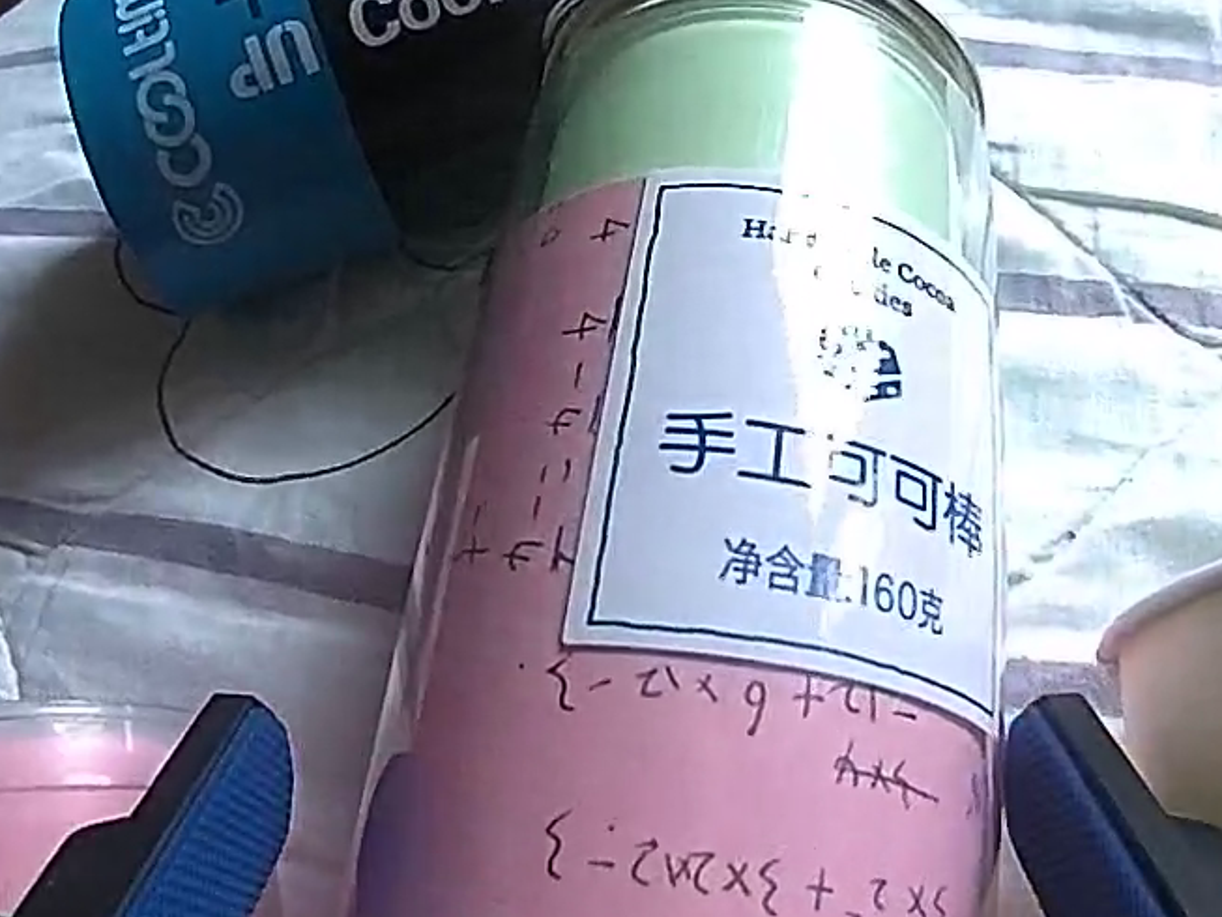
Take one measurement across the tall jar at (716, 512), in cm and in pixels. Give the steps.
Actual size ~ 5.8 cm
Endpoints: (440, 470), (1000, 556)
Apparent size = sqrt((1000 - 440)**2 + (556 - 470)**2) = 567 px
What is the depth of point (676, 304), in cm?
11.5
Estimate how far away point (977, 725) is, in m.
0.104
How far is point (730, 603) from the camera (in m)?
0.098
